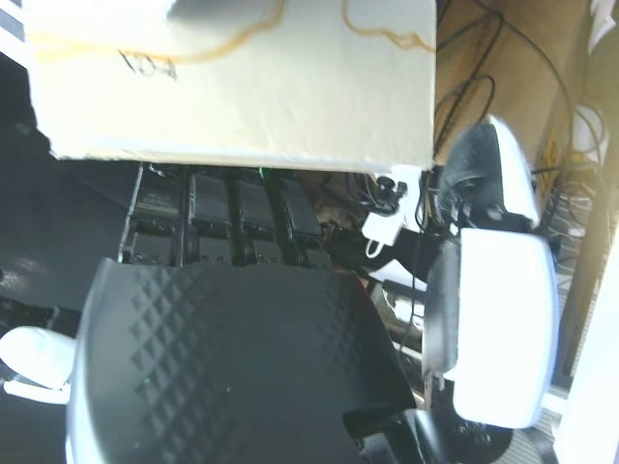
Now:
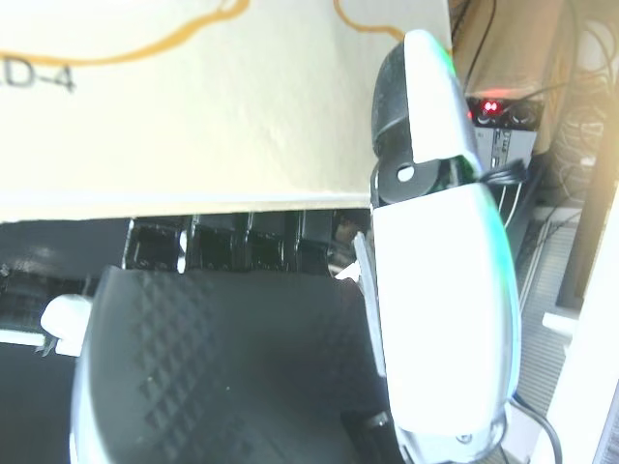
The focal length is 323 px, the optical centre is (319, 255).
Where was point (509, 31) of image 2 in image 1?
[505, 113]
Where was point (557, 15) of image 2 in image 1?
[551, 103]
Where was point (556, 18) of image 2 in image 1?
[550, 106]
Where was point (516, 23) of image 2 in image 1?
[512, 106]
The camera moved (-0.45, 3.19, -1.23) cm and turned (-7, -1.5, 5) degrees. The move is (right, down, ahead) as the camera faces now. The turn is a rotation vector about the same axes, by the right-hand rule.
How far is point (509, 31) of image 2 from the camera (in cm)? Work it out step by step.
Match in image 1: (505, 113)
Lens distortion: too large to triangulate
Depth by eye ≈ 48.3 cm
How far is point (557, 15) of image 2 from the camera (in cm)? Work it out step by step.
Match in image 1: (551, 103)
Lens distortion: too large to triangulate
Depth by eye ≈ 46.5 cm
